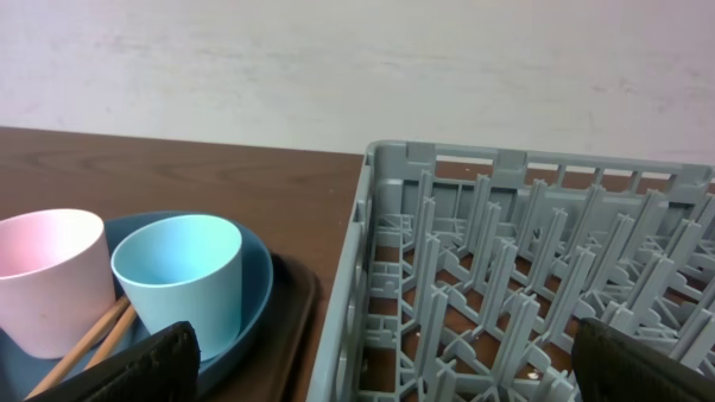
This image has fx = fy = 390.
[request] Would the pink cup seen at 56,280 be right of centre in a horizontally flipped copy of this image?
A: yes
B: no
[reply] A
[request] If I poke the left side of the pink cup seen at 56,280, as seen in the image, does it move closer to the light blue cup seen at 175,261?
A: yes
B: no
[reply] A
